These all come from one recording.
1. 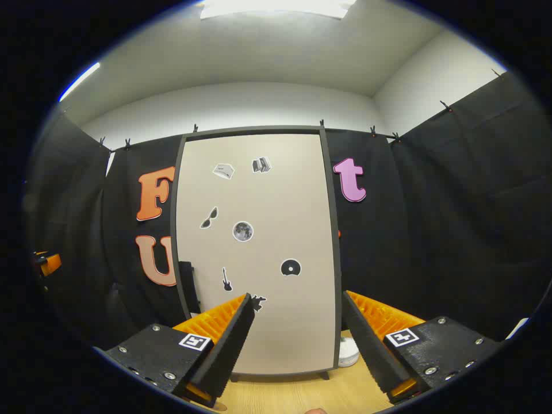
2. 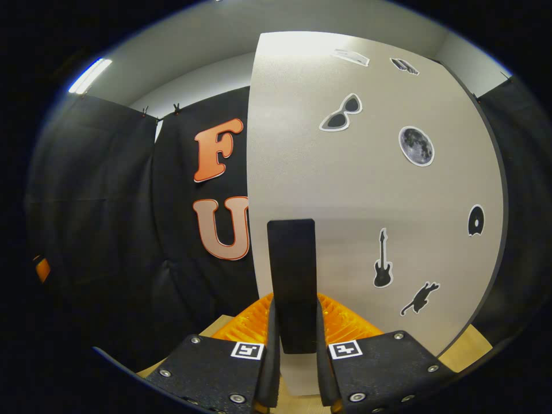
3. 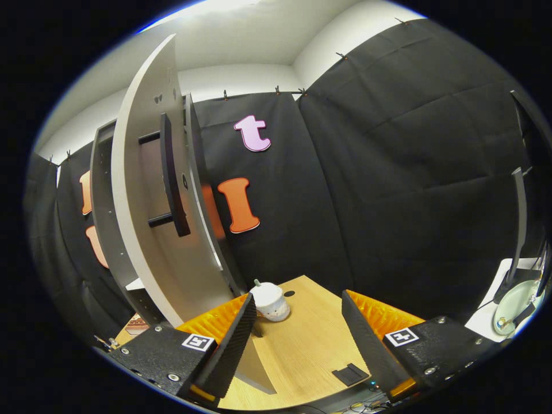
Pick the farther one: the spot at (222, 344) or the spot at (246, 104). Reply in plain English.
I think the spot at (246, 104).
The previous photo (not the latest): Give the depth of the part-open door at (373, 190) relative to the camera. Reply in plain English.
It's 0.143 m away.
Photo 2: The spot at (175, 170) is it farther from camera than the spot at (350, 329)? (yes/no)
yes
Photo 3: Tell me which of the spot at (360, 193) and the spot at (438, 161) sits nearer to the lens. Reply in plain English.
Pretty sure it's the spot at (438, 161).
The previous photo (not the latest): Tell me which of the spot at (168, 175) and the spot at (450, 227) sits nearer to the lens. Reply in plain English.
Pretty sure it's the spot at (450, 227).
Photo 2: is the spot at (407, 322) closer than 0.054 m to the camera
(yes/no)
no
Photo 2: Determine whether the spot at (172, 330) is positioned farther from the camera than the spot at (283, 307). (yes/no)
yes
